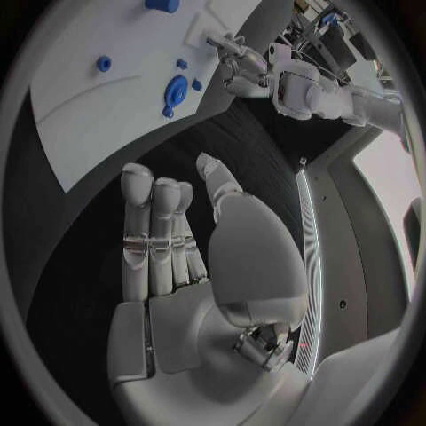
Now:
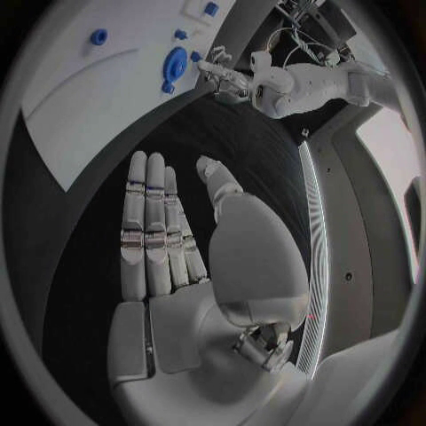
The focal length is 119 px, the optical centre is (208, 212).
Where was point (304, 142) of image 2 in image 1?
[302, 170]
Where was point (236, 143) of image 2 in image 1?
[234, 168]
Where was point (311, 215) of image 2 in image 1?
[307, 242]
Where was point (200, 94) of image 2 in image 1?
[199, 120]
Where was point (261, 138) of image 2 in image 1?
[259, 164]
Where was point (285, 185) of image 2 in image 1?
[280, 213]
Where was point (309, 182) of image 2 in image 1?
[305, 209]
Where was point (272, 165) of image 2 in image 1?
[268, 192]
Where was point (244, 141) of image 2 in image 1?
[242, 167]
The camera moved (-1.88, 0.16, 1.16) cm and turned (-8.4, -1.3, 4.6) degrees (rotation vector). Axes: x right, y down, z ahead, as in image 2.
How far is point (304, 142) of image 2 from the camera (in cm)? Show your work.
Same point in image 1: (302, 170)
Lens distortion: too large to triangulate
Depth ≈ 202.7 cm
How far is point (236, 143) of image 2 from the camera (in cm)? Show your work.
Same point in image 1: (234, 168)
Lens distortion: too large to triangulate
Depth ≈ 102.2 cm
